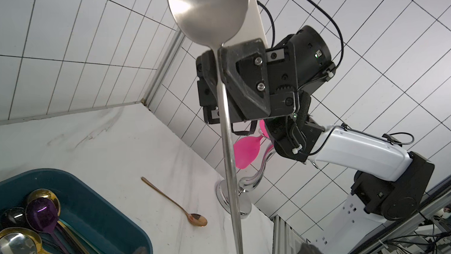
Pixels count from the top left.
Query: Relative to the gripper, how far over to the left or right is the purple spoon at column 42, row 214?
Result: Compared with the fingertips, the purple spoon at column 42, row 214 sits off to the side by 0.284 meters left.
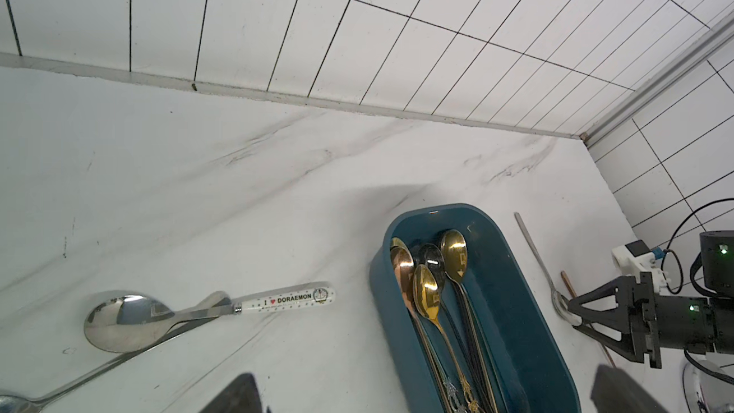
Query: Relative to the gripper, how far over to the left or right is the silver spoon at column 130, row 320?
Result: Compared with the fingertips, the silver spoon at column 130, row 320 sits off to the side by 0.210 meters left.
